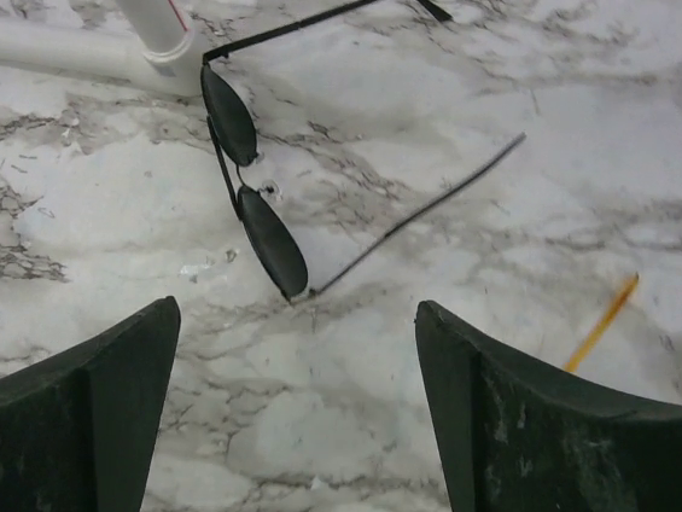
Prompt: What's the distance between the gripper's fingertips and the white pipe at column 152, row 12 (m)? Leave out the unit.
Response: 0.163

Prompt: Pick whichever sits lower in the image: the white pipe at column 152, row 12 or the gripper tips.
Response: the gripper tips

